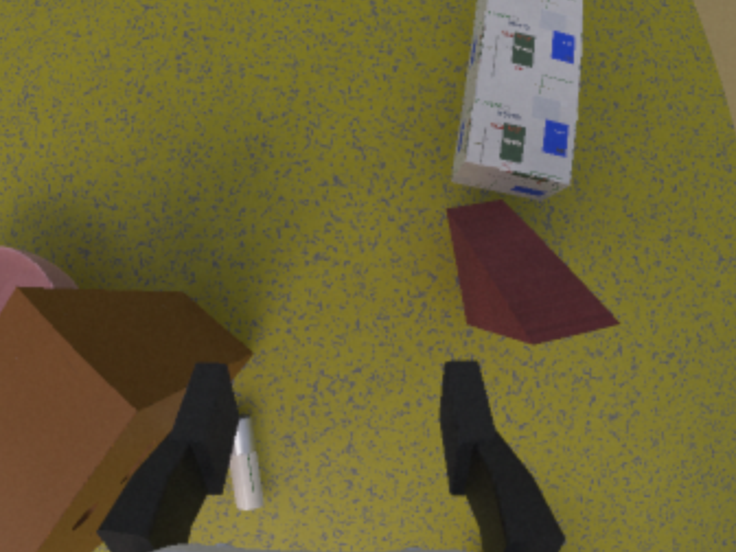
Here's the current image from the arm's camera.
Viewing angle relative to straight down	2 deg
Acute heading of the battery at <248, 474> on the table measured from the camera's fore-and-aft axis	1 deg
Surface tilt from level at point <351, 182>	0 deg
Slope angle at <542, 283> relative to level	62 deg
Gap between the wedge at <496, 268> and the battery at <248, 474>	16.9 centimeters
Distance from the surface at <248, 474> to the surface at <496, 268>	22.6 centimeters
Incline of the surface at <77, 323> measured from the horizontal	90 deg
